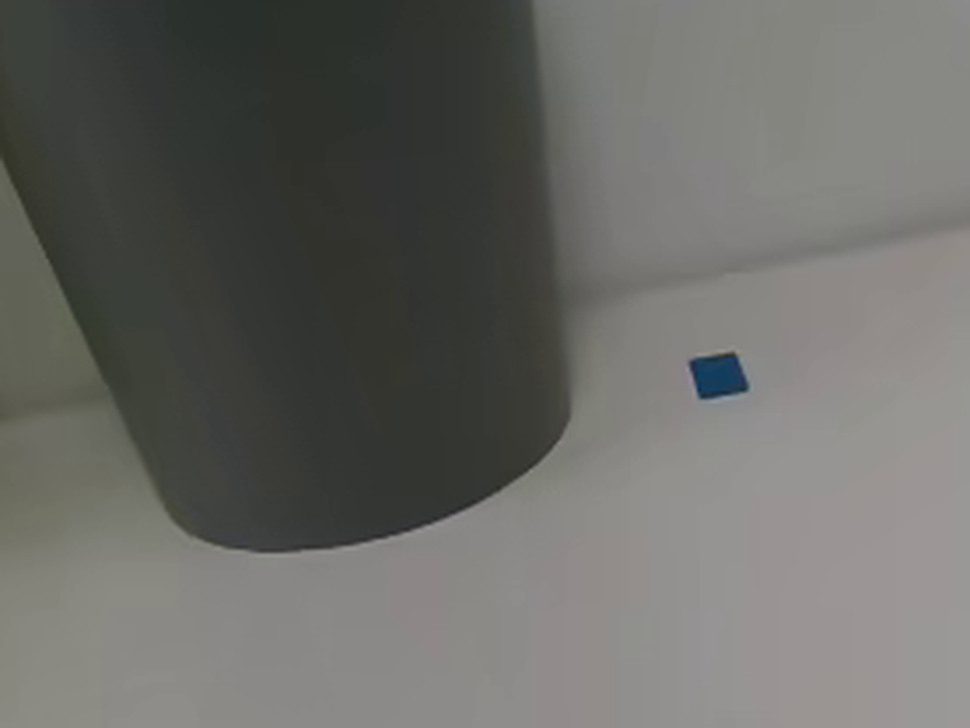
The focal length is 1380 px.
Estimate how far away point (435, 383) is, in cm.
43.8
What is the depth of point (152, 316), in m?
0.420
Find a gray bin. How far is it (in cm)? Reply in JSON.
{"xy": [285, 141], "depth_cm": 38.8}
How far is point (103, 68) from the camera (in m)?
0.374
